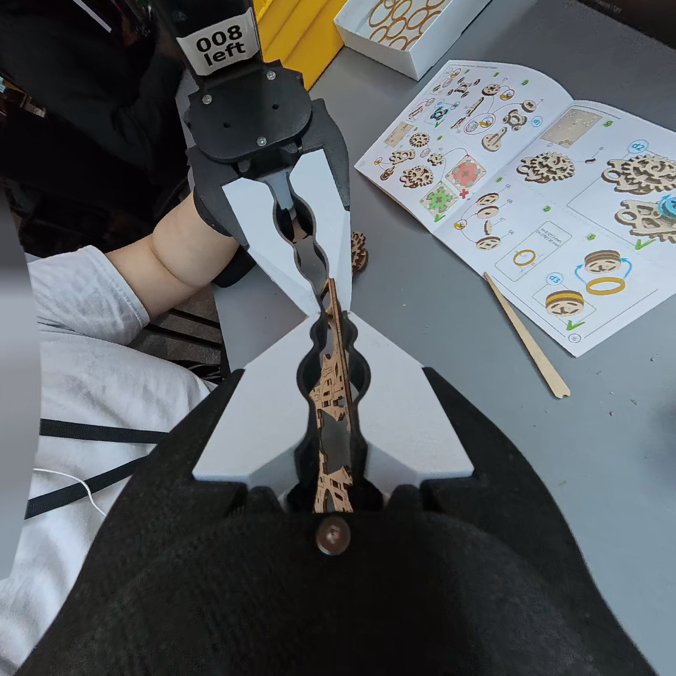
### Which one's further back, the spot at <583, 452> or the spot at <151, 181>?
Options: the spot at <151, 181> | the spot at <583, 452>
the spot at <151, 181>

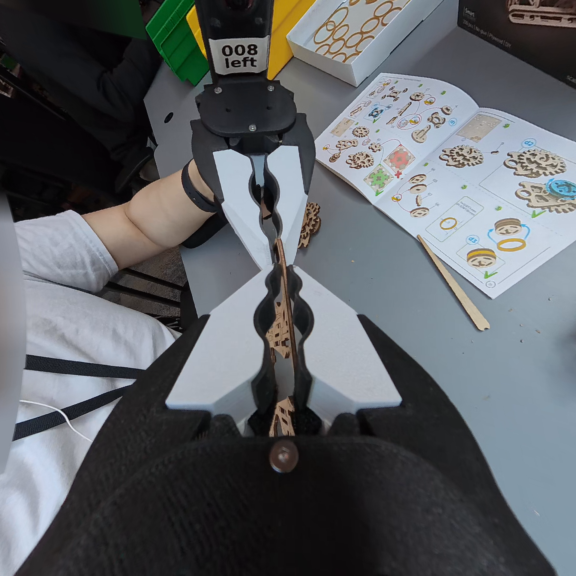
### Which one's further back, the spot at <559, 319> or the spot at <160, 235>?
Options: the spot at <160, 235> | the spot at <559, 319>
the spot at <160, 235>

